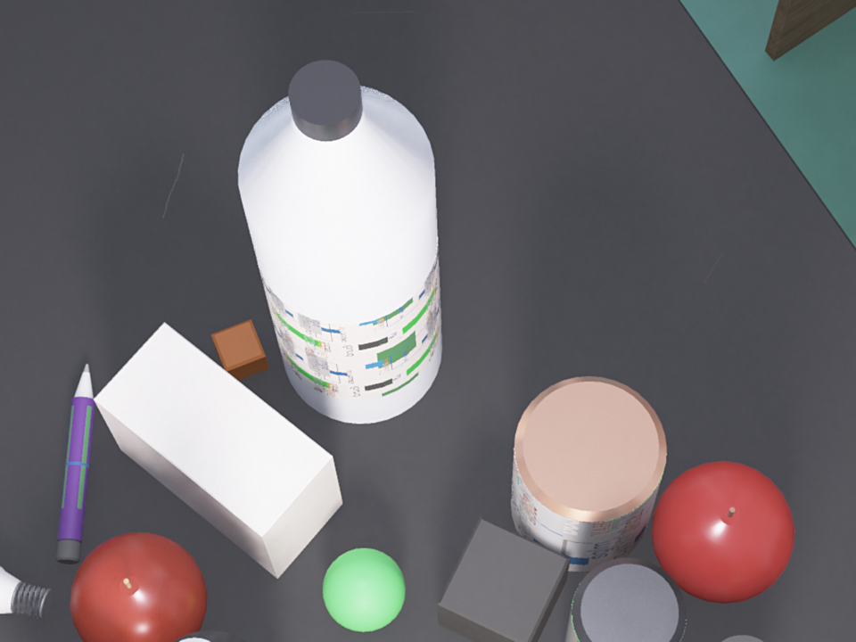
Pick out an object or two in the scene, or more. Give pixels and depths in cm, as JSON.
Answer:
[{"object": "marker", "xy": [76, 473], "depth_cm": 112.6}, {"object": "box", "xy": [221, 449], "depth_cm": 104.9}]

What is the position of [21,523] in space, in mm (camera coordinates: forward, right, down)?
(1130, -217, 109)

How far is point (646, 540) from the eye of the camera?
3.672ft

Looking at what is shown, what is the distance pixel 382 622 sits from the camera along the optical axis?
108.0 centimetres

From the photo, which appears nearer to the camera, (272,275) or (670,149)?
(272,275)

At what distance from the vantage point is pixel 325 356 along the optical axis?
104.8cm

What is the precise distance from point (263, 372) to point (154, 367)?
104 millimetres

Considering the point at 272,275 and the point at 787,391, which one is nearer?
the point at 272,275

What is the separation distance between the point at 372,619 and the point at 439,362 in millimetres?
154

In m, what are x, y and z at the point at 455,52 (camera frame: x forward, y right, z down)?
(1.223, 0.016, -0.156)

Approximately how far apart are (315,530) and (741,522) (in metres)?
0.23

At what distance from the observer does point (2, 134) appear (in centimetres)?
121.1

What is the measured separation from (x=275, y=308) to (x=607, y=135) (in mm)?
264

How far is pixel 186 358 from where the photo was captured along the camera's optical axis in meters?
1.07

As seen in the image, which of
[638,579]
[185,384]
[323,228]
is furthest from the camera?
[185,384]

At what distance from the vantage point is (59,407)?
3.780 feet

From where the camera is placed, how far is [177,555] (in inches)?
42.10

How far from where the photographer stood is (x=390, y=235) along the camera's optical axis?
926 millimetres
